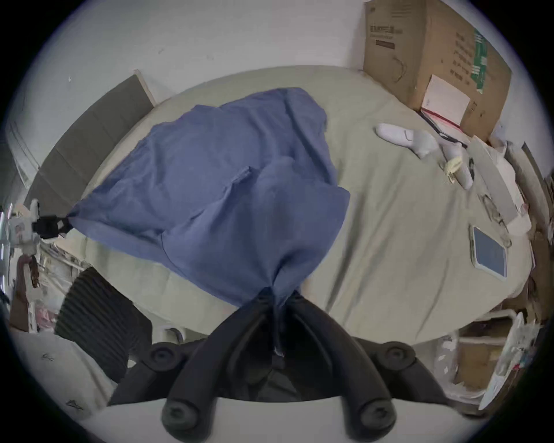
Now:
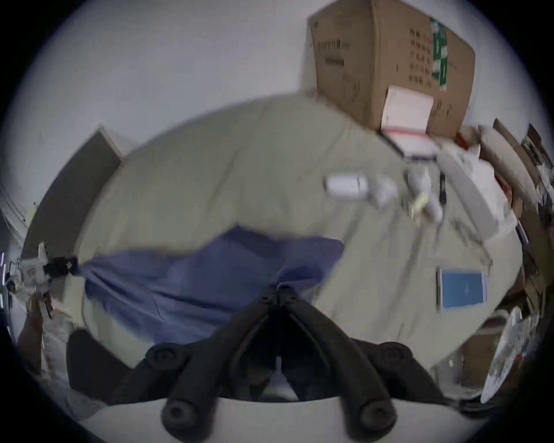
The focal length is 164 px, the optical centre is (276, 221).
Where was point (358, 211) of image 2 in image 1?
[404, 155]
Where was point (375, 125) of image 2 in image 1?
[416, 105]
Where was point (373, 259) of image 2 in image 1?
[419, 193]
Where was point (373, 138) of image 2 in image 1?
[414, 113]
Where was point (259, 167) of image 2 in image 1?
hidden
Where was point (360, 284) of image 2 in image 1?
[411, 210]
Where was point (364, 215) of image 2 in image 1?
[409, 159]
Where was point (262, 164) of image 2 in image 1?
hidden
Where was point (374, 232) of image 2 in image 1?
[418, 174]
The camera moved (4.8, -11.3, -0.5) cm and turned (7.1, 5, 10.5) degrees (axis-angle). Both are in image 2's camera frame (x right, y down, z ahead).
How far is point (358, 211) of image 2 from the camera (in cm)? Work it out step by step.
In image 1: (404, 155)
Lens distortion: too large to triangulate
Depth ≈ 26.4 cm
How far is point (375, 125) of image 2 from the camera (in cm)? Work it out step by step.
In image 1: (416, 105)
Lens distortion: too large to triangulate
Depth ≈ 41.1 cm
